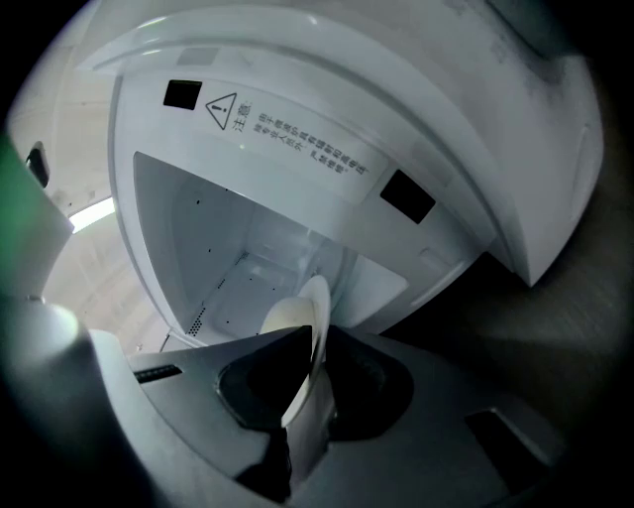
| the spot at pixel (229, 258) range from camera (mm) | 322 |
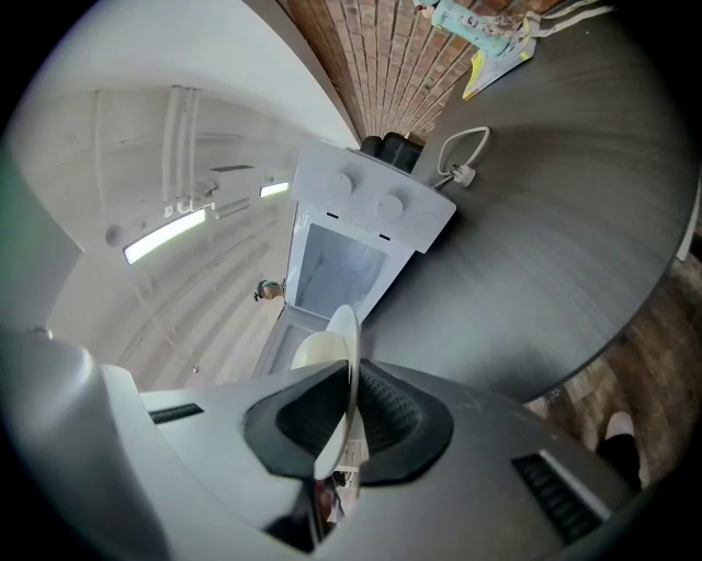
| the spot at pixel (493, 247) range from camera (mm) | 154 |
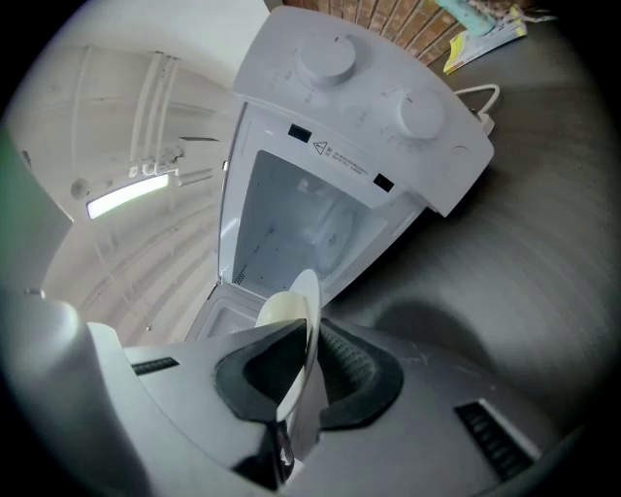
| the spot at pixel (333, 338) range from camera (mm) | 85 |
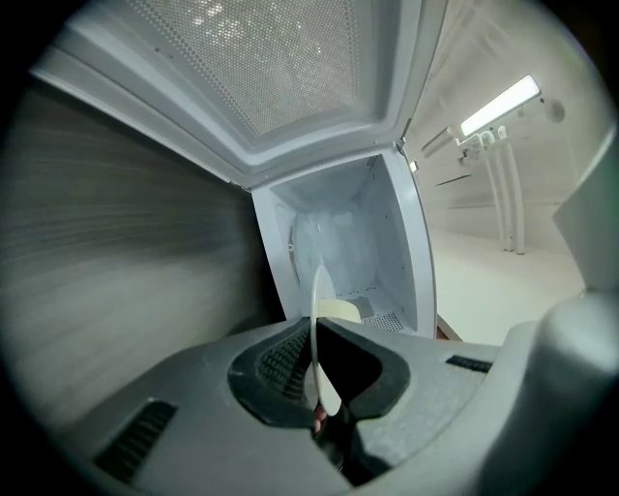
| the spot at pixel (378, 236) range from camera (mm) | 373 |
